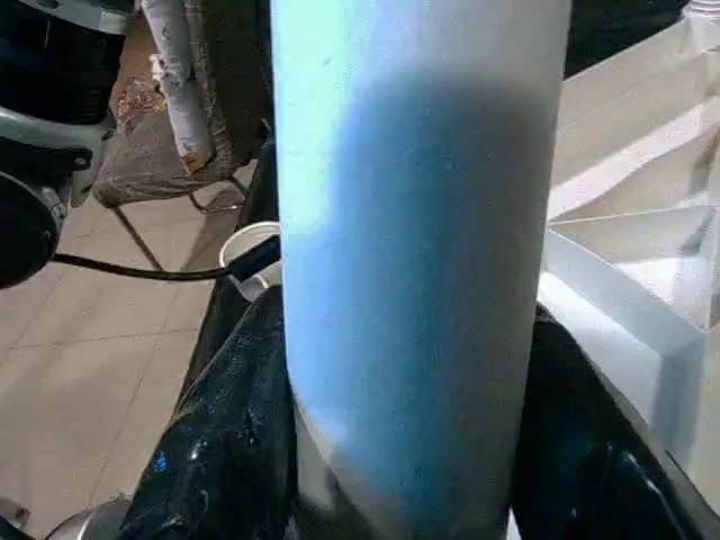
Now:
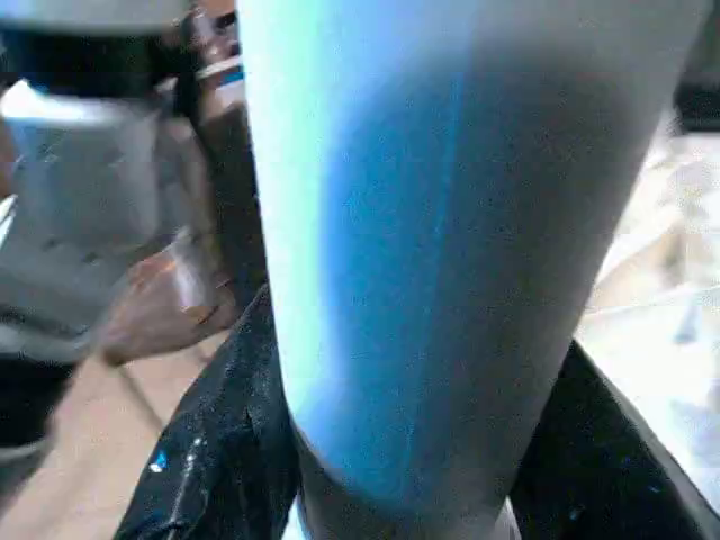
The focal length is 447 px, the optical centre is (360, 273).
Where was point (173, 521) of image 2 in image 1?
on the gripper
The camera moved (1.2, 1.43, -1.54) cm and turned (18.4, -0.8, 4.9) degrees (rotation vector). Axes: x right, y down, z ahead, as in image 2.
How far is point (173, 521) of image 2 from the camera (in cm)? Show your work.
Same point in image 1: it moves with the camera, so can't triangulate
Depth by eye: about 5.1 cm
